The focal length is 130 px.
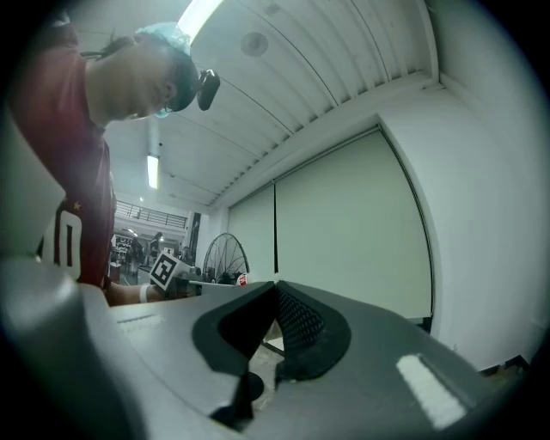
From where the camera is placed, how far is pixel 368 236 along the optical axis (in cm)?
107.4

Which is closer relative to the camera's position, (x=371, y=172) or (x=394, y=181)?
(x=394, y=181)

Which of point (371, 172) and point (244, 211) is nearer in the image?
point (371, 172)

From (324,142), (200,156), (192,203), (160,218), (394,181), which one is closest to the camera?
(394,181)

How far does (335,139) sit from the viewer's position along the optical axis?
1417 mm

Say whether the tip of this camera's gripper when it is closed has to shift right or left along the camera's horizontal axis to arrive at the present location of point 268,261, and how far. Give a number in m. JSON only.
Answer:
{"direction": "left", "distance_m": 0.123}

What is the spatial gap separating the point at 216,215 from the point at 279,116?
316.8 cm

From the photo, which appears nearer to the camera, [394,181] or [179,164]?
[394,181]

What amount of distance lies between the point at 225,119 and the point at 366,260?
7.622 feet

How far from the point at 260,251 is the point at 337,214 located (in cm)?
138.8

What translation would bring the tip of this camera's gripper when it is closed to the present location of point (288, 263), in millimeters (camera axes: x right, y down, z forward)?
(163, 564, 1593)

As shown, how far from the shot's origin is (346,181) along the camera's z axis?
134.8 centimetres

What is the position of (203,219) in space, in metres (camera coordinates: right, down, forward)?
(-3.058, 0.072, 4.985)

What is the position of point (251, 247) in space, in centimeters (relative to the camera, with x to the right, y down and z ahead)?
(-48.2, 57.2, 240.4)

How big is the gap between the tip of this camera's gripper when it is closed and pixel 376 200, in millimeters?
1391

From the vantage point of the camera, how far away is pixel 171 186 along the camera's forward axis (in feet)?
8.817

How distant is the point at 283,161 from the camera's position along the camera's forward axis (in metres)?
1.911

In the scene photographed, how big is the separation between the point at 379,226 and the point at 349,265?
46.8 centimetres

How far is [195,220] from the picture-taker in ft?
18.477

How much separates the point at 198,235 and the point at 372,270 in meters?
6.035

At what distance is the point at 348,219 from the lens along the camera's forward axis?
4.121 ft

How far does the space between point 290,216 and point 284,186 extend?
542 millimetres

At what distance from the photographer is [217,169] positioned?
2452 mm

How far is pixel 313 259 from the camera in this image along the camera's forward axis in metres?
1.452

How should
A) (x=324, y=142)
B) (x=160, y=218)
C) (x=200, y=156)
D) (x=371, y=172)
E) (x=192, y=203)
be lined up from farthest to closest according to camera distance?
(x=160, y=218) → (x=192, y=203) → (x=200, y=156) → (x=324, y=142) → (x=371, y=172)

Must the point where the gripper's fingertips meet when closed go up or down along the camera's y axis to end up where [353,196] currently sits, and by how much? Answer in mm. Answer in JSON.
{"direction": "up", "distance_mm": 282}

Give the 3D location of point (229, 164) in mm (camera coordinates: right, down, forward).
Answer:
(-912, -1037, 2343)
